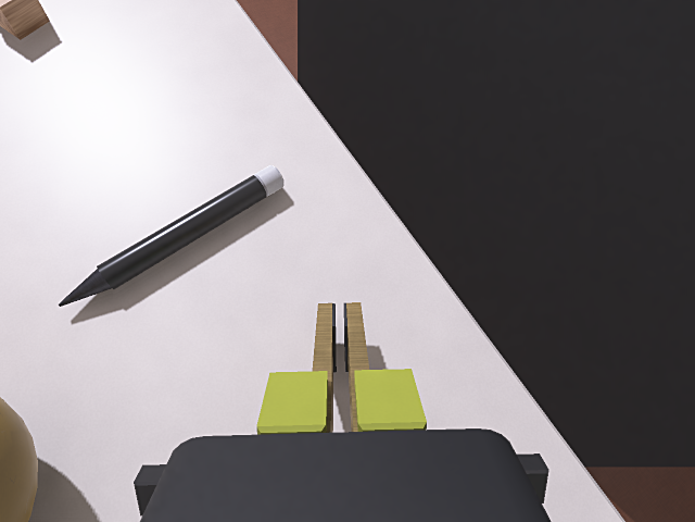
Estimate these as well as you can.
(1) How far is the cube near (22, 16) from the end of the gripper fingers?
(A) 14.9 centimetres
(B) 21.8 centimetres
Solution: (B)
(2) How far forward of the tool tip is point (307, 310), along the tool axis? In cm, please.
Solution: 1.1 centimetres
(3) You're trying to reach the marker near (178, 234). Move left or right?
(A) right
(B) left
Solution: (B)
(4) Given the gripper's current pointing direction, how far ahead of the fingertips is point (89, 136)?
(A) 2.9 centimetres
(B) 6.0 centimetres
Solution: (B)
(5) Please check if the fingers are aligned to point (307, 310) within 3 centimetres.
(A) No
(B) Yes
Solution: (B)
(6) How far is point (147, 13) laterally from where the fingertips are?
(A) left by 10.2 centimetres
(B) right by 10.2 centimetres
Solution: (A)
